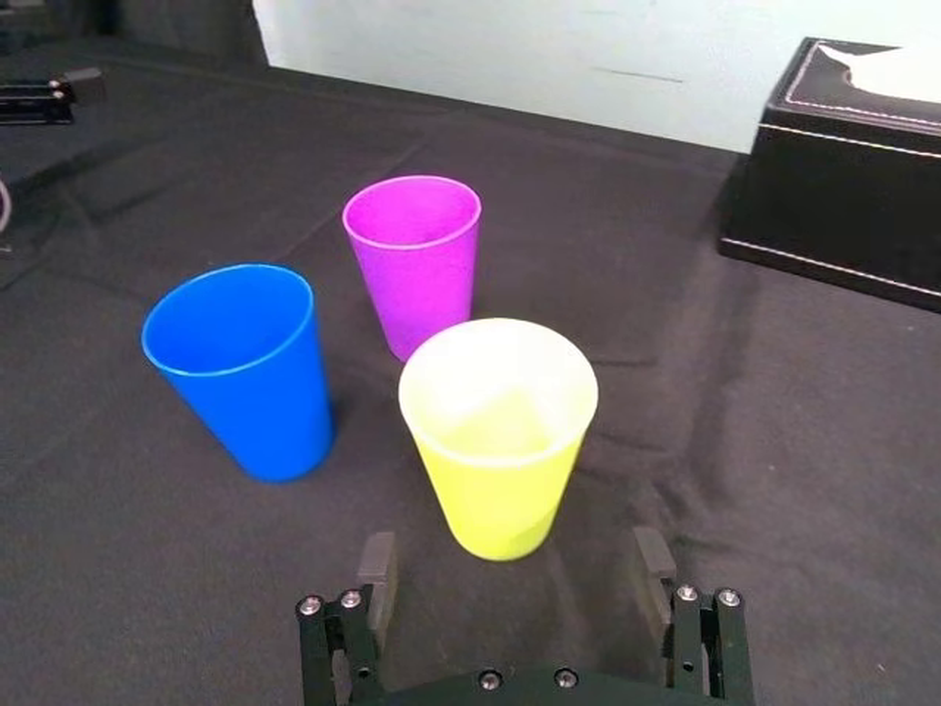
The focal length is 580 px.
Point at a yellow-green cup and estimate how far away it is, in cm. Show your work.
Location: (497, 393)
Edge pixels: (468, 322), (552, 523)
Apparent size = √((552 − 468)² + (523 − 322)²) = 218 px
True size ≈ 8.1 cm
Distance = focal length × true size / apparent size = 580 × 8.1 / 218 = 21.6 cm
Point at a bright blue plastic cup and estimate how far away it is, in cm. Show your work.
Location: (230, 337)
Edge pixels: (193, 280), (331, 440)
Apparent size = √((331 − 193)² + (440 − 280)²) = 211 px
True size ≈ 9.1 cm
Distance = focal length × true size / apparent size = 580 × 9.1 / 211 = 25.0 cm
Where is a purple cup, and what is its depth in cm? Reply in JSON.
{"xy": [409, 227], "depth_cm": 30.9}
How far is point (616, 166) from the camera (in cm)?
45.7
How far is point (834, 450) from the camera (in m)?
0.26
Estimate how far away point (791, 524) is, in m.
0.24
